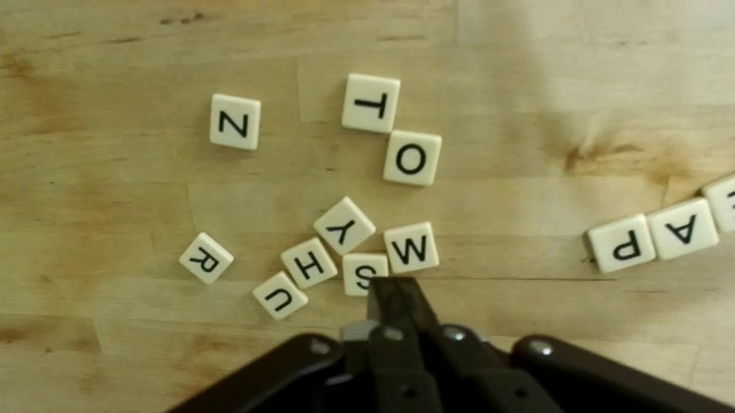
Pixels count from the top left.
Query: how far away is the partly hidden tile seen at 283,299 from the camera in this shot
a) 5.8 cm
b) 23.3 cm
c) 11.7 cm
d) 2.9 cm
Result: b)
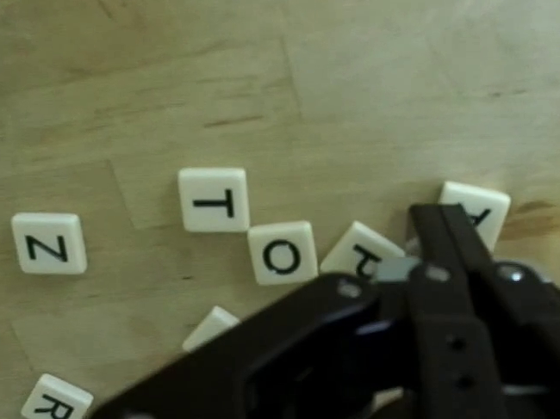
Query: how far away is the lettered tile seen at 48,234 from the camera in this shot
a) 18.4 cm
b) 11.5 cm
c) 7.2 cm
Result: a)
